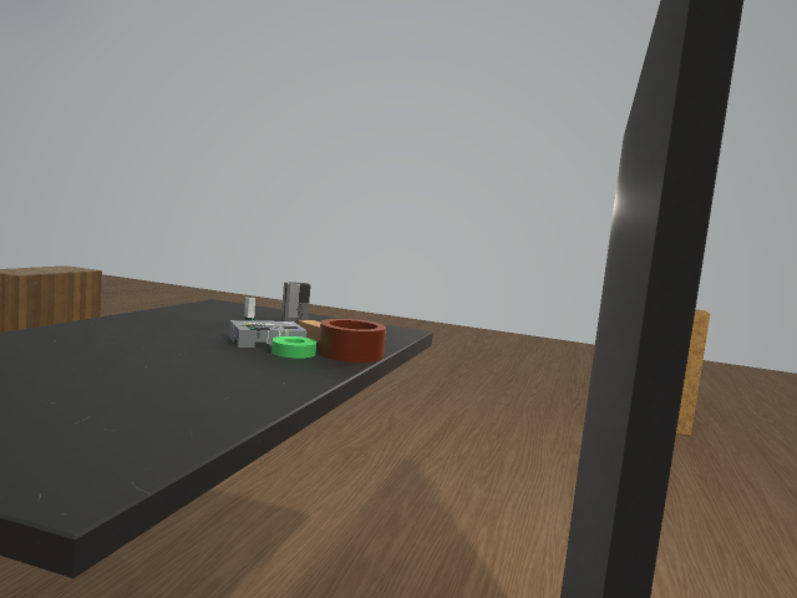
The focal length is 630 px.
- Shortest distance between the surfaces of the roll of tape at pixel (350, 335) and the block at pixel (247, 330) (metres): 0.027
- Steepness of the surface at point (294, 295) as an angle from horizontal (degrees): 90
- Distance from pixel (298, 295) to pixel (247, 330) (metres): 0.208
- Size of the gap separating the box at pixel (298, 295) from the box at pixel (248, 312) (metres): 0.065
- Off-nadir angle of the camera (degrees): 83
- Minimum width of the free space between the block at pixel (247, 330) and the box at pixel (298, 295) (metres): 0.084
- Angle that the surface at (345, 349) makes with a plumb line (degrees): 0
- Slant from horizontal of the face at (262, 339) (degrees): 90
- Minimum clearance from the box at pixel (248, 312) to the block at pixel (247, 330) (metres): 0.057
